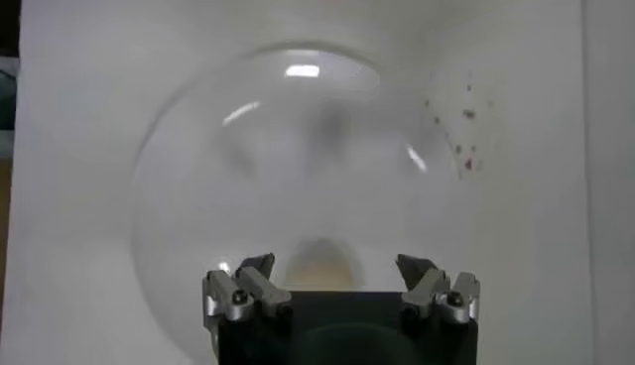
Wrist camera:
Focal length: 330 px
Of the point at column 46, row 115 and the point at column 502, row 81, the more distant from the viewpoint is the point at column 502, row 81.
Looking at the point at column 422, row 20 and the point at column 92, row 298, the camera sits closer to the point at column 92, row 298.
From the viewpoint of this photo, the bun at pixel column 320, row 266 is 12.9 inches away.
